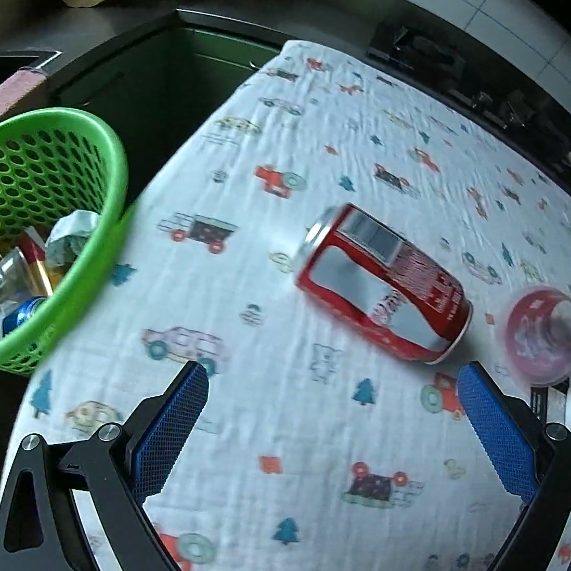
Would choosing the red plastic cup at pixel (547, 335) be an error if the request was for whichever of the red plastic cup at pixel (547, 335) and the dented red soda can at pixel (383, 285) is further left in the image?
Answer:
yes
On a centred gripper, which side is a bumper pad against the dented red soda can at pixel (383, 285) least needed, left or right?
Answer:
left
